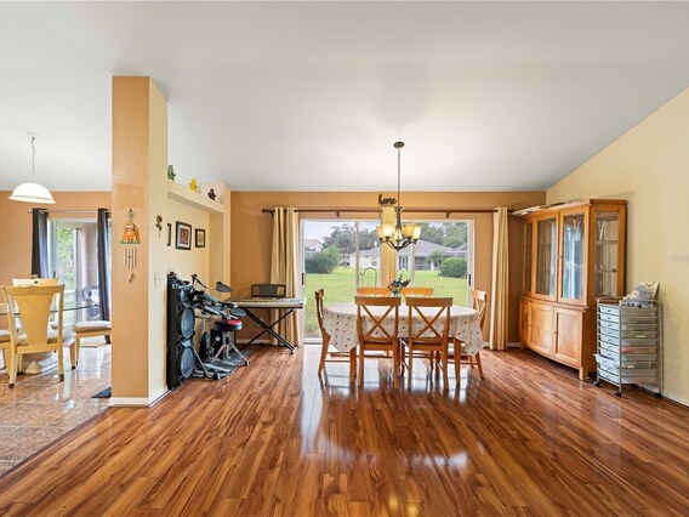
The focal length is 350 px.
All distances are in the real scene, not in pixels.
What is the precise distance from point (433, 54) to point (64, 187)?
5405mm

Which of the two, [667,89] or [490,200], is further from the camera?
[490,200]

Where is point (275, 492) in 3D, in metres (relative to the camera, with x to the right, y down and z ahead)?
(-0.37, 1.25, 1.85)

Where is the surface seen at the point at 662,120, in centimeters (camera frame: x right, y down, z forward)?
(297, -129, 344)

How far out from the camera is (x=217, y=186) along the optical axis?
15.8 ft

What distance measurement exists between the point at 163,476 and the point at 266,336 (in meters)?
3.18

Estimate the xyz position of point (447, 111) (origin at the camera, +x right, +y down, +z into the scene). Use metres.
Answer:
(0.97, -1.41, 3.41)

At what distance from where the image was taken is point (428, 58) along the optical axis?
274cm

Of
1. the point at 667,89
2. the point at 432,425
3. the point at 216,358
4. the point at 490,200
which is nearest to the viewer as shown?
the point at 432,425

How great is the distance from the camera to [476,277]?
5325 millimetres

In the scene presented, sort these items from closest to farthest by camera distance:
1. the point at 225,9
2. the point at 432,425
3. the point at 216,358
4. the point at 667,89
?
the point at 225,9 < the point at 432,425 < the point at 667,89 < the point at 216,358

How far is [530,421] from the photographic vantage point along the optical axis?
2.79 meters

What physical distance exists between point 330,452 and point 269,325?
3.03 metres

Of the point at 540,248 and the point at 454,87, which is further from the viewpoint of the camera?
the point at 540,248

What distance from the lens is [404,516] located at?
171cm

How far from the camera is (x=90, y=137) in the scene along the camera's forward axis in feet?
12.2

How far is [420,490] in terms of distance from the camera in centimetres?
191

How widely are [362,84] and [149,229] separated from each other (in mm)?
2181

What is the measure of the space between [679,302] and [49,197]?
618 cm

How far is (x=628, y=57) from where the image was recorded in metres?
2.80

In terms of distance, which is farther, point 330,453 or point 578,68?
point 578,68

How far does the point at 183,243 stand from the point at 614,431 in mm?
4362

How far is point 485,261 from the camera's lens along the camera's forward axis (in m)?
5.31
